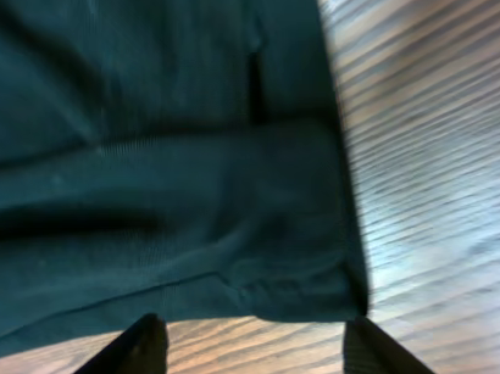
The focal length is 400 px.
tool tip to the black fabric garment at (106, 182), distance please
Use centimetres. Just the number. 9.6
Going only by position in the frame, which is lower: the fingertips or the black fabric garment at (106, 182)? the fingertips
